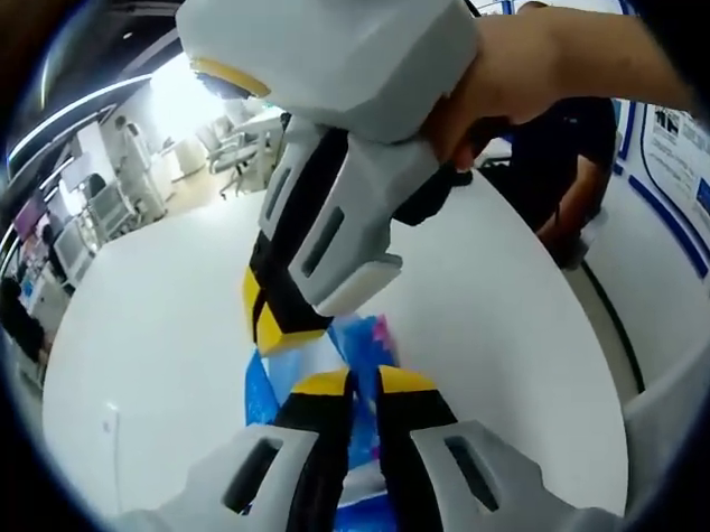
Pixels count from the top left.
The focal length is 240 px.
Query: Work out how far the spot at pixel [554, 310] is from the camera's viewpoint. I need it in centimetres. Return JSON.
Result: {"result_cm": 17.7}
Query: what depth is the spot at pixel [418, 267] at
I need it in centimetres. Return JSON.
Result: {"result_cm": 24.5}
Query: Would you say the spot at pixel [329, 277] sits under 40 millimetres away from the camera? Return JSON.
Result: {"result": false}
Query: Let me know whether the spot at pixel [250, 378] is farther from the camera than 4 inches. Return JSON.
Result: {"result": true}
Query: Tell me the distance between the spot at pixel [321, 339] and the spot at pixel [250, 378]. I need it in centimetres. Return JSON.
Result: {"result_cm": 8.2}
